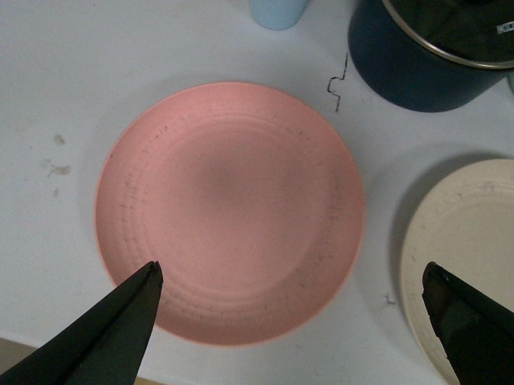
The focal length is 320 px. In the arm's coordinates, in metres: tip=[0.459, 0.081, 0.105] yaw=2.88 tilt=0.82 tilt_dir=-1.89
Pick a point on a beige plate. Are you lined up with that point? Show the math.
Beige plate: at (461, 228)
Going straight down, the gripper lands at: (249, 282)
Gap right in the image: about 0.195 m
Gap up in the image: about 0.052 m
Image right, in the arm's axes = (cos(yaw), sin(yaw)) = (cos(2.88), sin(2.88)) = (-0.966, 0.259)
Image up, in the arm's axes = (-sin(yaw), cos(yaw)) = (-0.259, -0.966)
Move = gap right * image right + gap up * image up = 0.195 * (-0.966, 0.259) + 0.052 * (-0.259, -0.966) = (-0.202, 0.000) m
Goal = tip + move = (0.459, 0.081) + (-0.202, 0.000) = (0.257, 0.081) m
Length of the move = sqrt((-0.202)^2 + 0.000^2) = 0.202 m
Lined up (within 0.02 m)? 0.202 >= 0.02, so no
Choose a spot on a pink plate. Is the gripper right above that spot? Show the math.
Pink plate: at (230, 186)
Going straight down, the gripper lands at: (249, 282)
Gap right in the image: about -0.020 m
Gap up in the image: about 0.086 m
Image right, in the arm's axes = (cos(yaw), sin(yaw)) = (cos(2.88), sin(2.88)) = (-0.966, 0.259)
Image up, in the arm's axes = (-sin(yaw), cos(yaw)) = (-0.259, -0.966)
Move = gap right * image right + gap up * image up = -0.020 * (-0.966, 0.259) + 0.086 * (-0.259, -0.966) = (-0.003, -0.088) m
Goal = tip + move = (0.459, 0.081) + (-0.003, -0.088) = (0.456, -0.007) m
Length of the move = sqrt((-0.003)^2 + (-0.088)^2) = 0.088 m
Lined up (within 0.02 m)? 0.088 >= 0.02, so no
